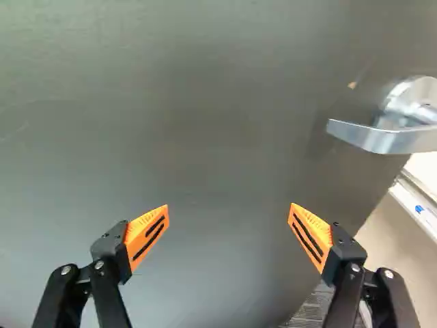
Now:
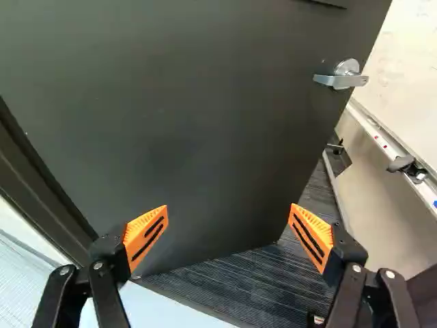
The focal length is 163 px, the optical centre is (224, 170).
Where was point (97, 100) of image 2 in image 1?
out of view
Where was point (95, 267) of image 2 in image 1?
on the gripper
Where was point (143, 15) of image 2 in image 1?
out of view
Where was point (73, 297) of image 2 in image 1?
on the gripper
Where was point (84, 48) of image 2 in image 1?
out of view
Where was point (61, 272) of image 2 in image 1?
on the gripper
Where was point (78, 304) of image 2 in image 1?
on the gripper
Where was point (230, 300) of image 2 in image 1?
out of view
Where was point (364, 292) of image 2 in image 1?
on the gripper
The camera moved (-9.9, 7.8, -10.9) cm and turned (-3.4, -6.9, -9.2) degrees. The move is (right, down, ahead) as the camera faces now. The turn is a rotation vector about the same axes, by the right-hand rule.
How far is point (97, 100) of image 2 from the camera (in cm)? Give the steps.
Match in image 1: out of view, so can't triangulate
Depth by eye ≈ 35.7 cm
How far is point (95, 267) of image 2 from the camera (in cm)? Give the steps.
Match in image 1: it moves with the camera, so can't triangulate
Depth by eye ≈ 9.8 cm
